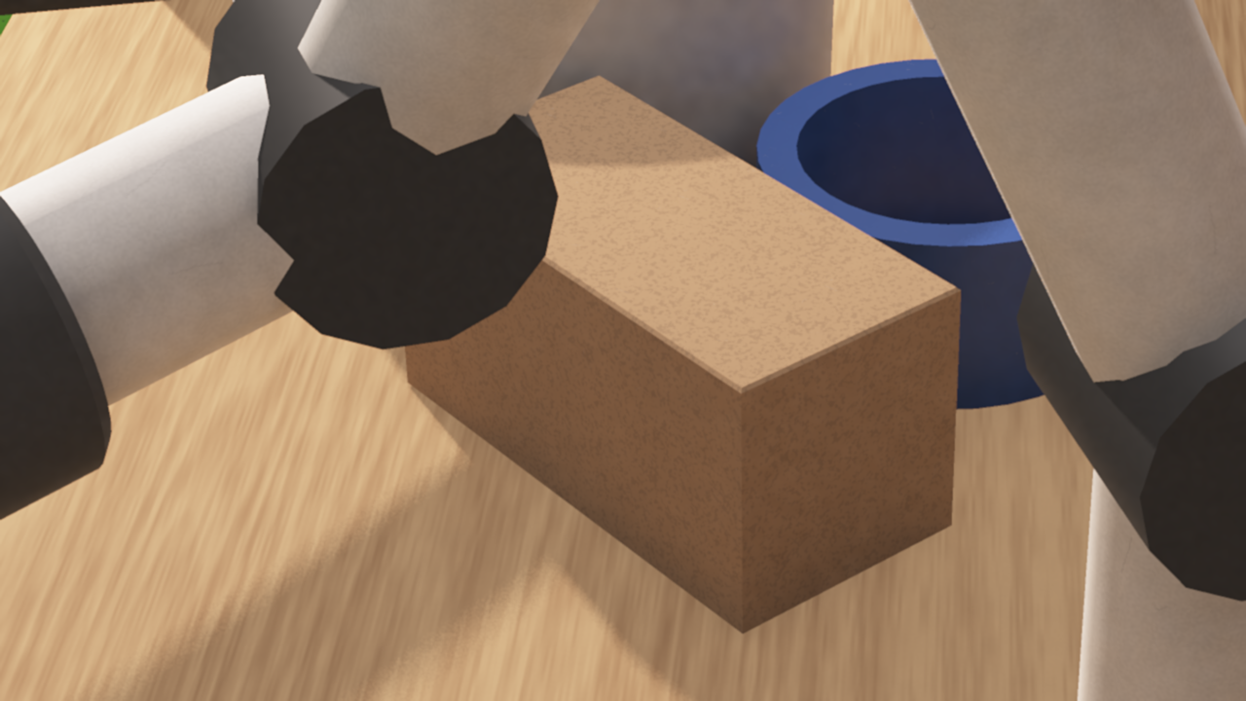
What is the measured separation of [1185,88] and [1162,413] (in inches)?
2.23

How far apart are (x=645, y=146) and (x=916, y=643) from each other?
5.59 inches

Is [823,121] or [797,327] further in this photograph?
[823,121]

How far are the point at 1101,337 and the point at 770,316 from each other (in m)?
0.180

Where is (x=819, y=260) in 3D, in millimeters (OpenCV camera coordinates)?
(45, -21, 718)

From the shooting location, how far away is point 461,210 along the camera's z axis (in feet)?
1.795

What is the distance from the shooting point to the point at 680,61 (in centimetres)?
80.7

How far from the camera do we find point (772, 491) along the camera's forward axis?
0.696 m

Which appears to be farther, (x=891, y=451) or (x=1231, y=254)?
(x=891, y=451)

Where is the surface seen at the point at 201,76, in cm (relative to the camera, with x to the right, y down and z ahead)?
(-12.6, -8.2, 94.3)

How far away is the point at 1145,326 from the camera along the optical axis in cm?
51.8

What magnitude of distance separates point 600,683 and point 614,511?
5.4cm

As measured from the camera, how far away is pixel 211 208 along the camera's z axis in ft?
1.757

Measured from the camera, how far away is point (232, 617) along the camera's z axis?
722 millimetres

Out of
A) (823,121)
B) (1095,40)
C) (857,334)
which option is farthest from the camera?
(823,121)

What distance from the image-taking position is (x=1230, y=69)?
930 mm

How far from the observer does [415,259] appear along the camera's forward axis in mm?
550

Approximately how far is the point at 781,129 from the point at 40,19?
0.282m

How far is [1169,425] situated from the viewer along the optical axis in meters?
0.516

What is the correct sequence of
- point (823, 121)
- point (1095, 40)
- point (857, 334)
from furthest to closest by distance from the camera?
point (823, 121) → point (857, 334) → point (1095, 40)

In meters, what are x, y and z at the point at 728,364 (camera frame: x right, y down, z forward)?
(0.023, 0.003, 0.683)

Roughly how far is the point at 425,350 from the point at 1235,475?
0.302 metres
